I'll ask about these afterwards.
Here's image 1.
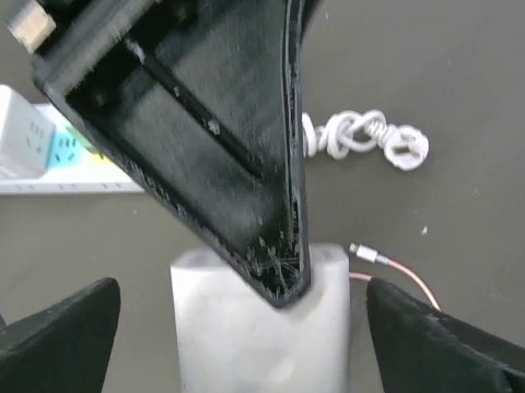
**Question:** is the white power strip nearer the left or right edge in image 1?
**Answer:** left

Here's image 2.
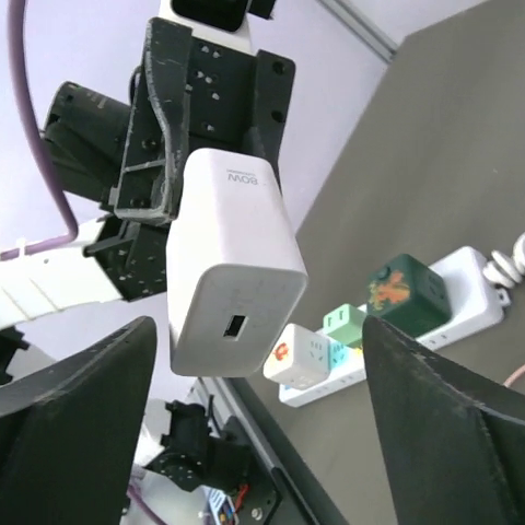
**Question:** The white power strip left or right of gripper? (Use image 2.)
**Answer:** right

